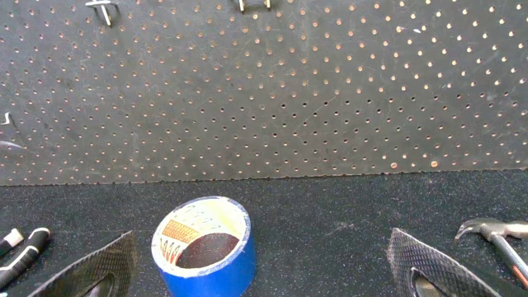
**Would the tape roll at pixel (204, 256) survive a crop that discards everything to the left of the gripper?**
no

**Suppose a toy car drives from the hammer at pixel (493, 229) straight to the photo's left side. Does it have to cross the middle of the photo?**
yes

